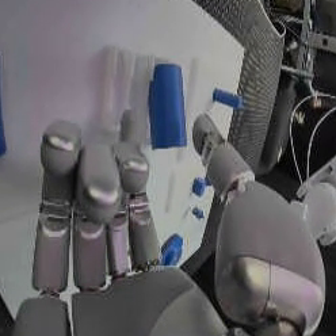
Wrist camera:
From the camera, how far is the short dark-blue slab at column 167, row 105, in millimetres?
Close to 150 millimetres.
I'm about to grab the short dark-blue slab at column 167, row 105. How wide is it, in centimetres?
My estimate is 3 centimetres.
